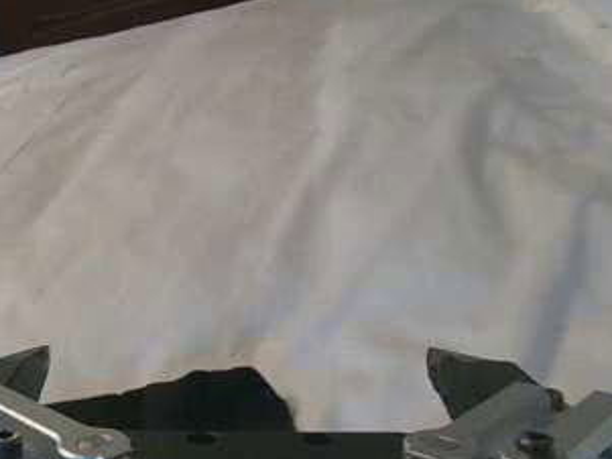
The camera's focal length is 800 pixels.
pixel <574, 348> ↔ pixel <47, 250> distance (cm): 44.1
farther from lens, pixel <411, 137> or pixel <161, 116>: pixel <161, 116>
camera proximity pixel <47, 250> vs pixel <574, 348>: pixel <574, 348>
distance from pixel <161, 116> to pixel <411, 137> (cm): 37.7
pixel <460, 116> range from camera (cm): 68.4
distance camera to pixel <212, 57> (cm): 111.6
